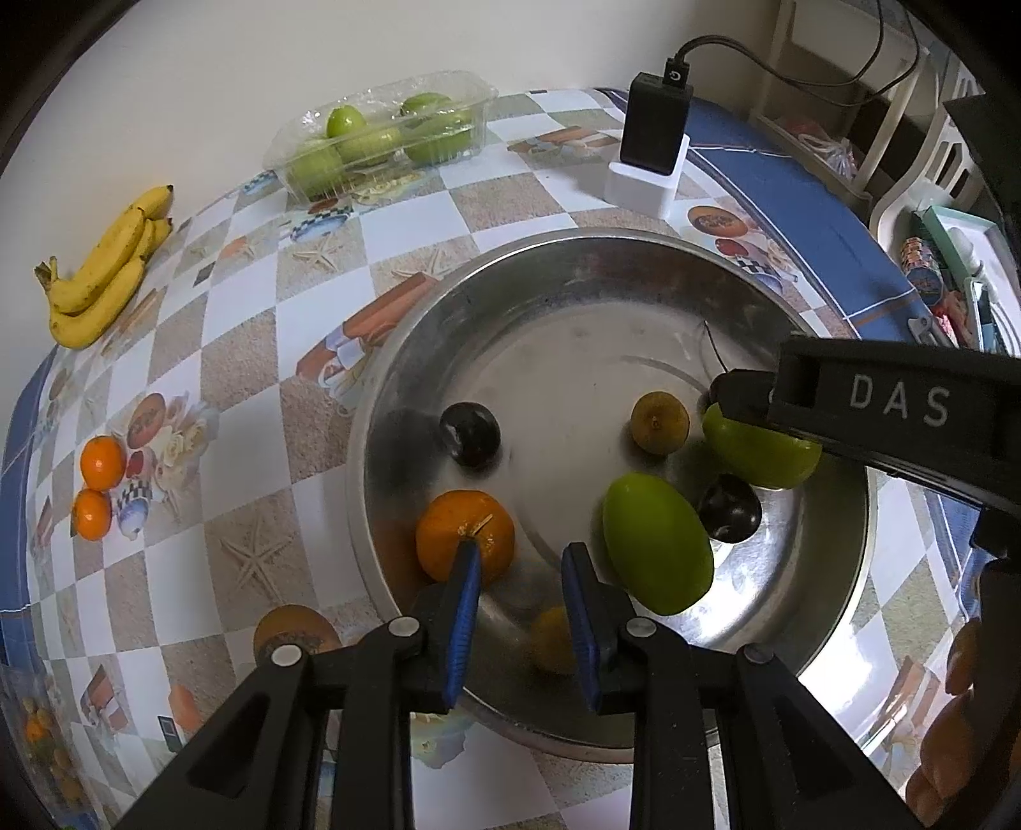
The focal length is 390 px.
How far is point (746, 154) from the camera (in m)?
0.277
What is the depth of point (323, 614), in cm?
14.9
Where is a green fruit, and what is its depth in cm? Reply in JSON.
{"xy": [657, 543], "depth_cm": 12.6}
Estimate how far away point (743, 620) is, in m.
0.143
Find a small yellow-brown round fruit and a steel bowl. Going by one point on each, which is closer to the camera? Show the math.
Small yellow-brown round fruit: at (661, 424), depth: about 15.1 cm
Steel bowl: at (554, 329), depth: about 19.1 cm
Depths: 15.1 < 19.1
Closer to the camera: small yellow-brown round fruit
